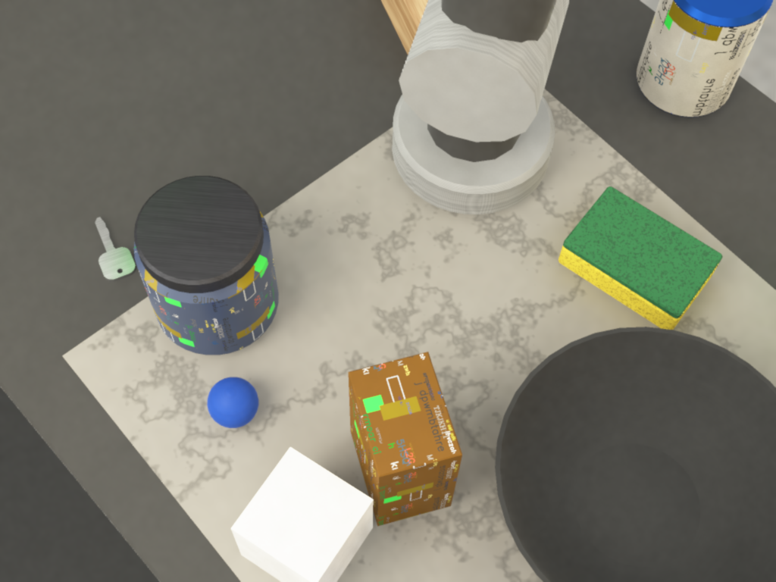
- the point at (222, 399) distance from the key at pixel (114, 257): 15.1 centimetres.
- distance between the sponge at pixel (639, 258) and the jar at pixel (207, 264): 29.5 centimetres.
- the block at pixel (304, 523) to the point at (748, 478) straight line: 28.0 centimetres.
